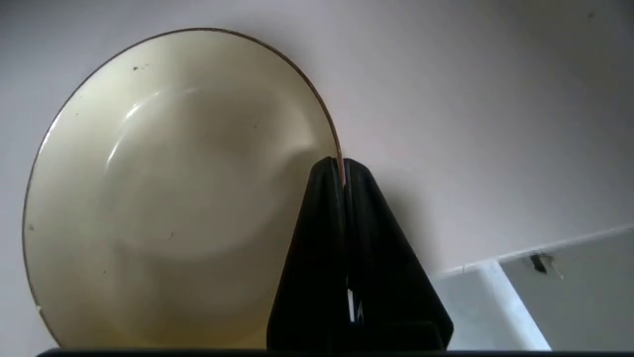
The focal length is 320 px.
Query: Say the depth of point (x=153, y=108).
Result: Somewhere near 17.6 cm.
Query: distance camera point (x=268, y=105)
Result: About 16.3 cm from the camera.
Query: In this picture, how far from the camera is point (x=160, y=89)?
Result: Somewhere near 17.3 cm.
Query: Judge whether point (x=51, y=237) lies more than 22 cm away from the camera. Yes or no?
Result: No
